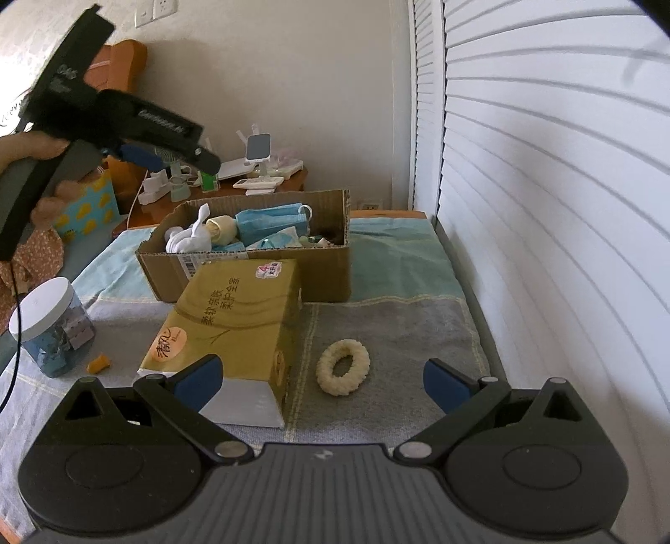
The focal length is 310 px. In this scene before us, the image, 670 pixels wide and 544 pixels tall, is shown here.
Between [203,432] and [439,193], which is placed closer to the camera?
[203,432]

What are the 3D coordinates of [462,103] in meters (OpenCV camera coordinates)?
(0.169, -0.227, 0.308)

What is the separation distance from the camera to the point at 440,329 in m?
0.259

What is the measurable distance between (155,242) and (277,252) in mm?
163

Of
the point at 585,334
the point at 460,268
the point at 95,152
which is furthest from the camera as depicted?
the point at 460,268

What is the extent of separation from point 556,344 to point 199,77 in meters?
1.105

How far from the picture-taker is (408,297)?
0.300 metres

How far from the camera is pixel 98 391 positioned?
66 mm

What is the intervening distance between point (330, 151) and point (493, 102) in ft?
2.507

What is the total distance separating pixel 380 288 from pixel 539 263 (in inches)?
6.47

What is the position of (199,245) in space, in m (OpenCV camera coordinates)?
(-0.126, -0.043, 0.295)

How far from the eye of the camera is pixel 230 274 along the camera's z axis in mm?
255

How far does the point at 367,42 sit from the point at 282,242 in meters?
0.808

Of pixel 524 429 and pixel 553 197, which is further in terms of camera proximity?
pixel 553 197

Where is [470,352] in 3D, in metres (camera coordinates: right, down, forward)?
(0.123, 0.054, 0.240)

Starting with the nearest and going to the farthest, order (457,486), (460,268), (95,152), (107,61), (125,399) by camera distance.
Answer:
(457,486) < (125,399) < (95,152) < (460,268) < (107,61)

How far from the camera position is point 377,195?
3.291ft

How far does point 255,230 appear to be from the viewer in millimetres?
347

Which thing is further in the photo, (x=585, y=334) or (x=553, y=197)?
(x=553, y=197)

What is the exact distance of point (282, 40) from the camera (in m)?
0.718

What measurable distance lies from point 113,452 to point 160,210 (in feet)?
2.820

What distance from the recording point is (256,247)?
300 mm

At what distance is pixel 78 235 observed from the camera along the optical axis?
717 millimetres
